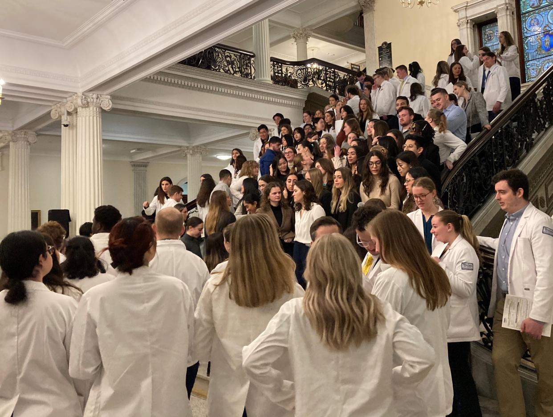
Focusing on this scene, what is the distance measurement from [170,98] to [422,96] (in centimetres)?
617

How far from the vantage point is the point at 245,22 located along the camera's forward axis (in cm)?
747

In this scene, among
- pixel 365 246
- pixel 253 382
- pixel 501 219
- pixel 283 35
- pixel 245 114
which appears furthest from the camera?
pixel 283 35

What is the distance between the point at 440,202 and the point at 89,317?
3.16m

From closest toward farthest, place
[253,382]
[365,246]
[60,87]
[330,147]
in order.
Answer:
[253,382] < [365,246] < [330,147] < [60,87]

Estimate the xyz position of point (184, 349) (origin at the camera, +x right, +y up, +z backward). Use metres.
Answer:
(-0.43, -0.66, -2.39)

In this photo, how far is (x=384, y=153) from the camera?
5.71m

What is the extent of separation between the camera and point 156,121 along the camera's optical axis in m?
16.3

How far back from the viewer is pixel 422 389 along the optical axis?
2.28m

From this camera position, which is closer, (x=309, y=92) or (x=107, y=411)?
(x=107, y=411)

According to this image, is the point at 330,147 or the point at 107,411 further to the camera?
the point at 330,147

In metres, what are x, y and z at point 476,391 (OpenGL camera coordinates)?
(1.31, -1.20, -3.34)

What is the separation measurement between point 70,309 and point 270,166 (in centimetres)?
600

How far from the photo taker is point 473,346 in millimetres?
4148

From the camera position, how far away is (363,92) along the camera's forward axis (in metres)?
10.9

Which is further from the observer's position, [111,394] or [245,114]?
[245,114]

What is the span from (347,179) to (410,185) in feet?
3.31

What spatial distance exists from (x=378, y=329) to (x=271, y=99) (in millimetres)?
12866

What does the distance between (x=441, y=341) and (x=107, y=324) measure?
1568 millimetres

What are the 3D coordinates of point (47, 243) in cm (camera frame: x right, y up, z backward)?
(-139, -21, -310)

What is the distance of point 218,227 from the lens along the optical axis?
19.3 feet

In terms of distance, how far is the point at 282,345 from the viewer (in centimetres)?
196

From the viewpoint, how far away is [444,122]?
6.29 meters
